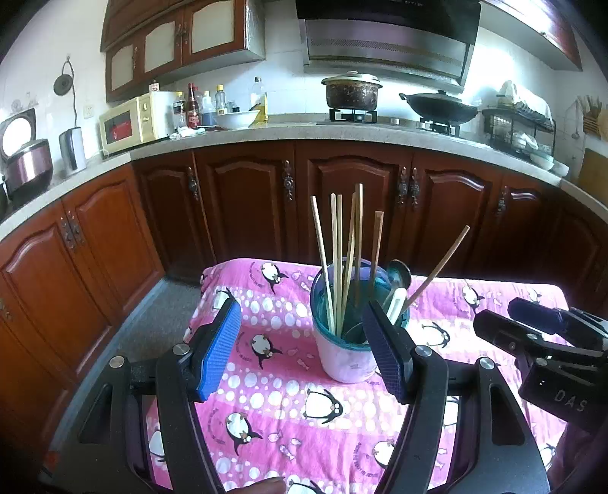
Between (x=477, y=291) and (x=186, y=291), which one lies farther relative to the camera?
(x=186, y=291)

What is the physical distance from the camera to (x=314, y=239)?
0.901m

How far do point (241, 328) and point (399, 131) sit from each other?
2.248ft

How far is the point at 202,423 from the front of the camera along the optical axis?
221 mm

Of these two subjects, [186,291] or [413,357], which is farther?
[186,291]

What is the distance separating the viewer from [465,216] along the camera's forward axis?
2.359 feet

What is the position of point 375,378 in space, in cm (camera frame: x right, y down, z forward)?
(10.6, 18.5, 28.5)

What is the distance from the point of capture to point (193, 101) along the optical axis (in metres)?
0.919

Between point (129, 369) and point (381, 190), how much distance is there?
2.636 ft

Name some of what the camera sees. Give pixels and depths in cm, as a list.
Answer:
- spoon (399, 274): 25.9 cm
- cup (345, 353): 22.7 cm

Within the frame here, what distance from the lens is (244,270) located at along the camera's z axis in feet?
1.417

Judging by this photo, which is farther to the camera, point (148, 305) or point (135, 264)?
point (148, 305)

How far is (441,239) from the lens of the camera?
79.3 centimetres

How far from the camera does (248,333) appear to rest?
1.162 feet

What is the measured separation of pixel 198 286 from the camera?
1191mm

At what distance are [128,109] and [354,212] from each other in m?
1.348

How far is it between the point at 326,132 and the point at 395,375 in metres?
0.719

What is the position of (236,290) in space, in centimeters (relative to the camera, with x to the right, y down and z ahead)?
(-11.7, 7.7, 41.1)
